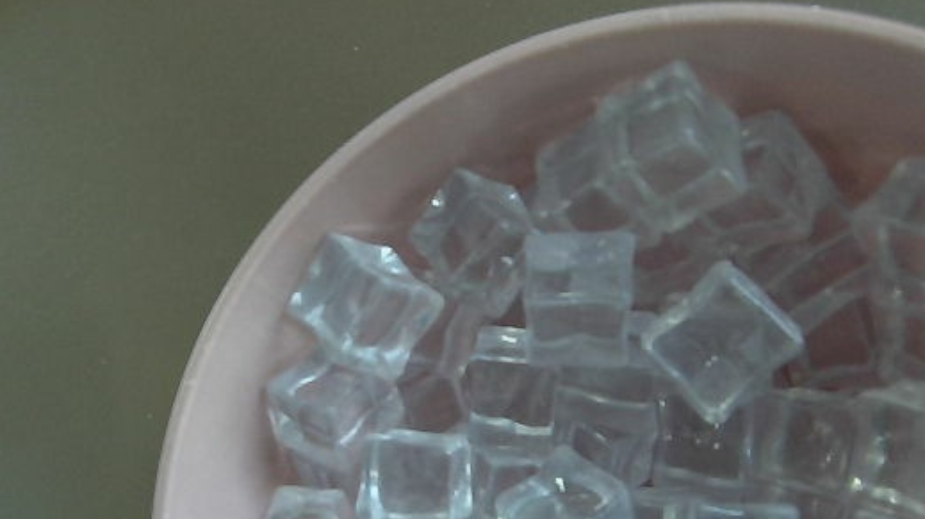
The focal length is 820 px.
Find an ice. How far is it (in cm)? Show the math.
Pixel: (362, 302)
Endpoints: (309, 271), (417, 339)
Size in the image = sqrt((417 - 309)^2 + (339 - 271)^2) = 128 px
Real size: about 3.0 cm
Depth = focal length * real size / size in the image = 820 * 3.0 / 128 = 19.2 cm
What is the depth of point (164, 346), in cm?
28.5
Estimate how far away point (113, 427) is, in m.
0.288
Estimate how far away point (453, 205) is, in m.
0.187
